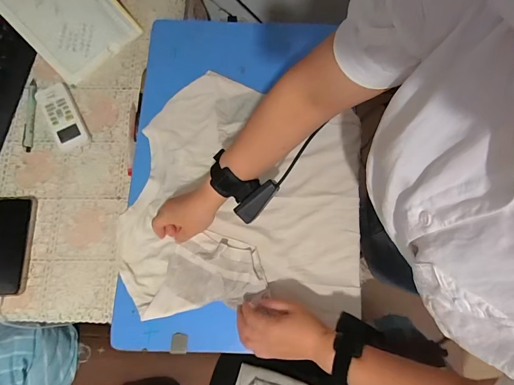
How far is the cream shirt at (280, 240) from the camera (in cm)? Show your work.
Edges: (233, 80), (233, 309)
True size across the line of sight ≈ 39.6 cm
Size in pixels = 309 − 80 = 229 px
Focal length ≈ 330 px
Distance from the camera = focal length × true size / size in pixels = 330 × 39.6 / 229 = 57.1 cm
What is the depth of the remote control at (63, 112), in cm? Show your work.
Edges: (48, 86), (76, 147)
True size across the line of sight ≈ 12.4 cm
Size in pixels = √((76 − 48)² + (147 − 86)²) = 67 px
Distance from the camera = focal length × true size / size in pixels = 330 × 12.4 / 67 = 61.1 cm
